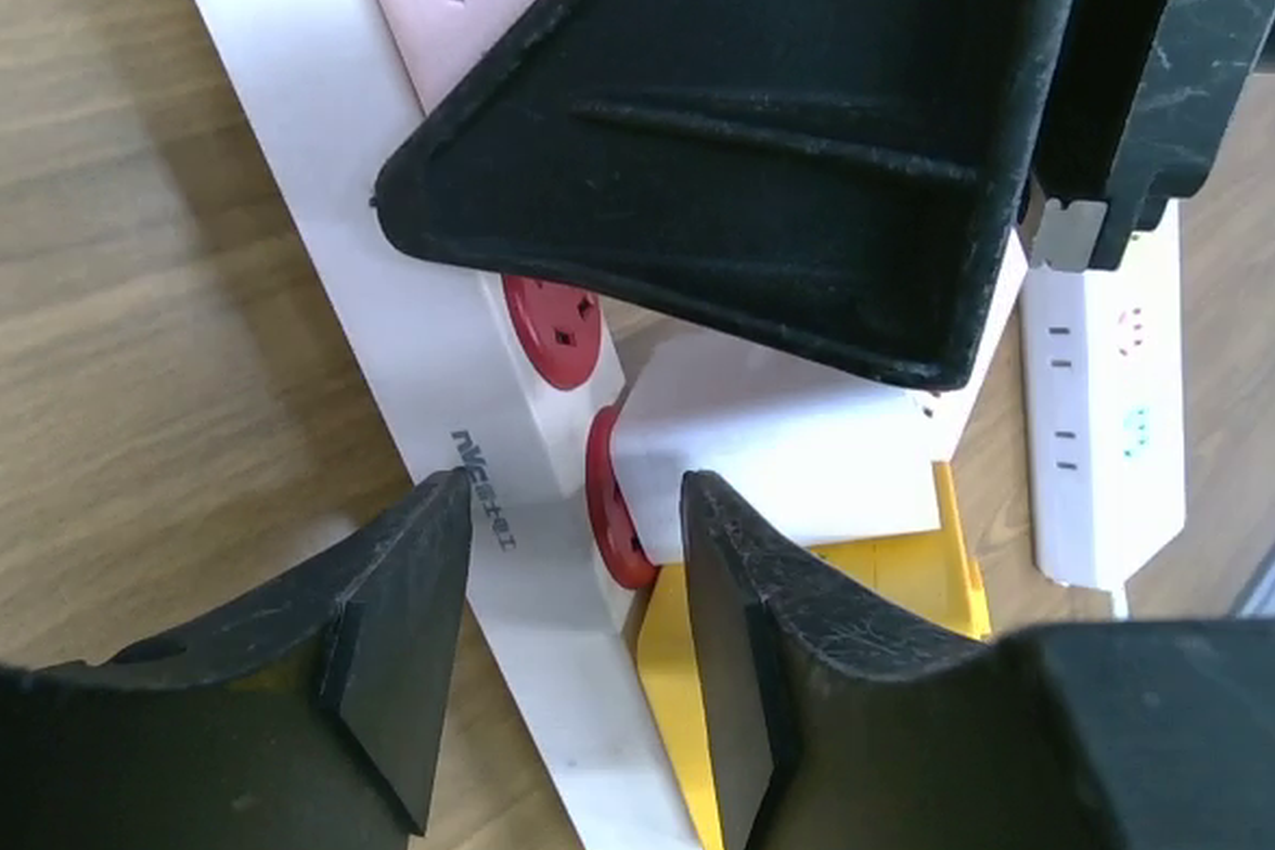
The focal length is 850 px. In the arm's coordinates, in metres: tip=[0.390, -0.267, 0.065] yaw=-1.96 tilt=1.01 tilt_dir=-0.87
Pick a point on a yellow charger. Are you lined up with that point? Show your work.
Yellow charger: pixel (922, 573)
Going straight down, the gripper lands at: (576, 484)
Error right in the image ≈ 0.043 m
Error up in the image ≈ -0.015 m
Image right, in the arm's axes = (cos(yaw), sin(yaw)) = (cos(-1.96), sin(-1.96)) = (-0.379, -0.925)
Image up, in the arm's axes = (-sin(yaw), cos(yaw)) = (0.925, -0.379)
Move = error right · image right + error up · image up = 0.043 · (-0.379, -0.925) + (-0.015) · (0.925, -0.379) = (-0.030, -0.034) m
New position = tip + move = (0.390, -0.267) + (-0.030, -0.034) = (0.360, -0.301) m
Distance to move = √((-0.030)² + (-0.034)²) = 0.045 m
Lined up (within 0.02 m)? 0.045 ≥ 0.02, so no
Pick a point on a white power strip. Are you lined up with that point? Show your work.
White power strip: pixel (1102, 330)
Going straight down, the gripper lands at: (576, 484)
Error right in the image ≈ 0.253 m
Error up in the image ≈ 0.031 m
Image right, in the arm's axes = (cos(yaw), sin(yaw)) = (cos(-1.96), sin(-1.96)) = (-0.379, -0.925)
Image up, in the arm's axes = (-sin(yaw), cos(yaw)) = (0.925, -0.379)
Move = error right · image right + error up · image up = 0.253 · (-0.379, -0.925) + 0.031 · (0.925, -0.379) = (-0.067, -0.246) m
New position = tip + move = (0.390, -0.267) + (-0.067, -0.246) = (0.323, -0.513) m
Distance to move = √((-0.067)² + (-0.246)²) = 0.255 m
Lined up (within 0.02 m)? 0.255 ≥ 0.02, so no
